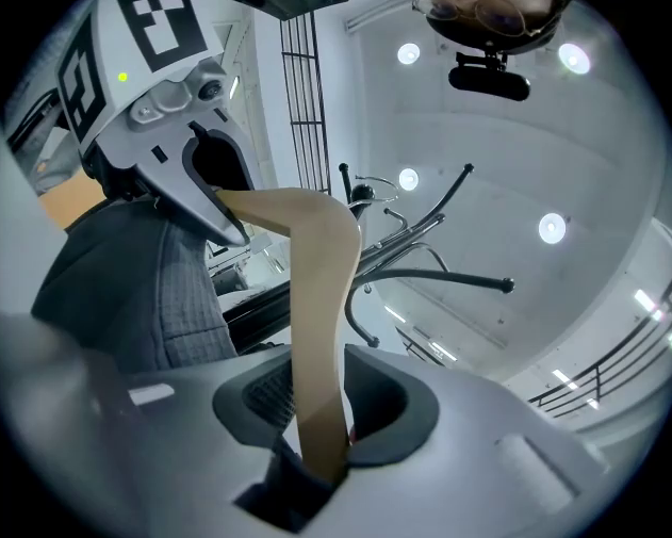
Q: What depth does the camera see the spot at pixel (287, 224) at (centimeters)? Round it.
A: 11 centimeters.
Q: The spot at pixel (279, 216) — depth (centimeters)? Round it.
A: 11 centimeters.
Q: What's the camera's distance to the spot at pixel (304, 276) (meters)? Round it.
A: 0.10 meters.
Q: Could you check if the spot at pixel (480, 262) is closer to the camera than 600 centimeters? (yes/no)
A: Yes.
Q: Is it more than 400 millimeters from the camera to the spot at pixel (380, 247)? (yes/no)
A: No.
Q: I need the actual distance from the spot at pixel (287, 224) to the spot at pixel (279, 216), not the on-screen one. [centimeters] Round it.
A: 1 centimeter.
